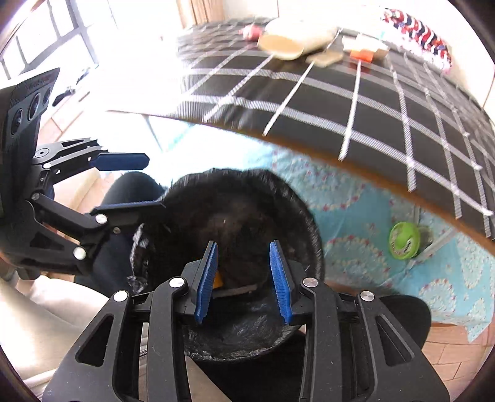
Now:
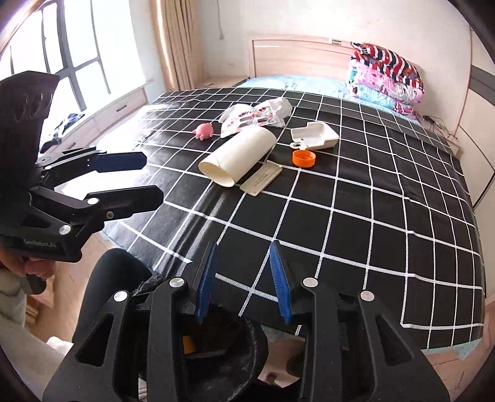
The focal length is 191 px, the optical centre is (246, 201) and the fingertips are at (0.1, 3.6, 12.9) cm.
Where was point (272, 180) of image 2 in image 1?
[336, 61]
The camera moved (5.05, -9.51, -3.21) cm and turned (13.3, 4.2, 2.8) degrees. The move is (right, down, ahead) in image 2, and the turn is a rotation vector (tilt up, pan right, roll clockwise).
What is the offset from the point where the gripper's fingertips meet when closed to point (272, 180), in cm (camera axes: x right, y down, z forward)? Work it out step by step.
In image 1: (336, 61)
Lens distortion: too large to triangulate
Depth ~ 22.4 cm
Right of the camera = (x - centre x) * depth / focal length = (272 - 246) * 22.4 / 191 = 3.0 cm
Down from the camera = (y - centre y) * depth / focal length = (180 - 201) * 22.4 / 191 = -2.5 cm
Offset = (right, down, depth) - fingertips = (3.0, -2.5, 22.4) - (0.1, 3.6, 12.9) = (2.9, -6.1, 9.5) cm
Would closing now pinch that exact spot? no
